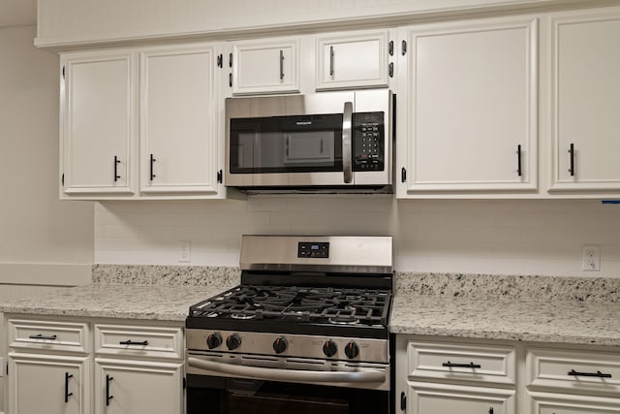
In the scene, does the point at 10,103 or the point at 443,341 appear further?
the point at 10,103

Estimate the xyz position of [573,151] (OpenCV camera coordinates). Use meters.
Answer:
(1.07, -0.23, 1.87)

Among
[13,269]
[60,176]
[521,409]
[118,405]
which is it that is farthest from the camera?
[13,269]

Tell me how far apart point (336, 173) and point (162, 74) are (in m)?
1.01

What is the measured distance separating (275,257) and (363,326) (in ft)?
2.68

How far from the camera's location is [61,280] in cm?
277

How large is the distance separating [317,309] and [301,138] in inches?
30.6

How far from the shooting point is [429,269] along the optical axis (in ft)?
7.55

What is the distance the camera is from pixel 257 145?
2.15 m

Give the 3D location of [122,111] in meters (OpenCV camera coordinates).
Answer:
(-0.95, -0.48, 2.31)

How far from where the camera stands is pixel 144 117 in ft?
7.49

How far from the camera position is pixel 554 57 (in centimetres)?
189

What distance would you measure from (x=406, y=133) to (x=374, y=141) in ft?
0.51

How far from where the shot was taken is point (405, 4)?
1998 mm

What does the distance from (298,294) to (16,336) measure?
50.6 inches

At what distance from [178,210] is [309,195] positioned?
768mm

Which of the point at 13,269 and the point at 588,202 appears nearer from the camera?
the point at 588,202

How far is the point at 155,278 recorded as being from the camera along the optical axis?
2602mm

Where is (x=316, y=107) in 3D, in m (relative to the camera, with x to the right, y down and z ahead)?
(0.03, -0.45, 2.08)

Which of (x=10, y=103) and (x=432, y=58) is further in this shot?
(x=10, y=103)

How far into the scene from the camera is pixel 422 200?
2260mm

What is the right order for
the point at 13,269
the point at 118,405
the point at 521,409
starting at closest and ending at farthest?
the point at 521,409, the point at 118,405, the point at 13,269

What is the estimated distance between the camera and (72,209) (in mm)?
2807
